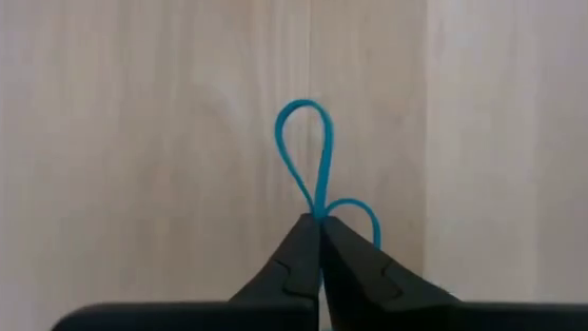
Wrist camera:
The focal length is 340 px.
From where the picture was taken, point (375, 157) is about 5.3 inches away.
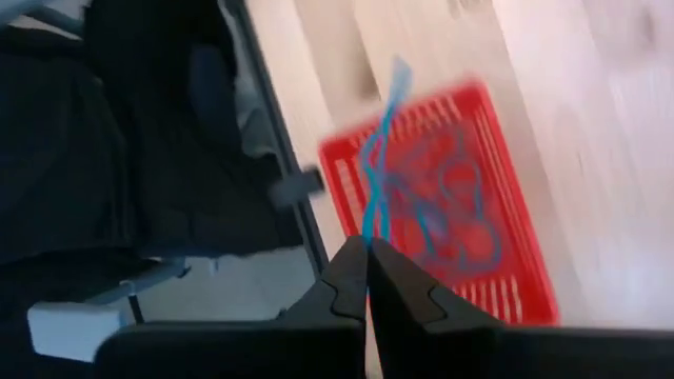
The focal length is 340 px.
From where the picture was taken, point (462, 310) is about 2.4 inches away.
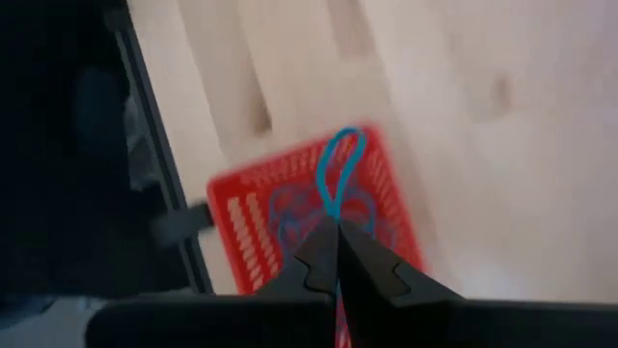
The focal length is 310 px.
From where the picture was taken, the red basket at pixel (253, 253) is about 8.6 inches away.
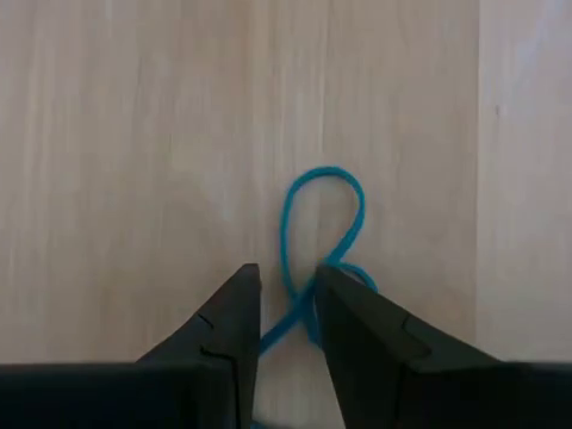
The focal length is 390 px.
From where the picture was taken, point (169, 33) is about 4.6 inches away.
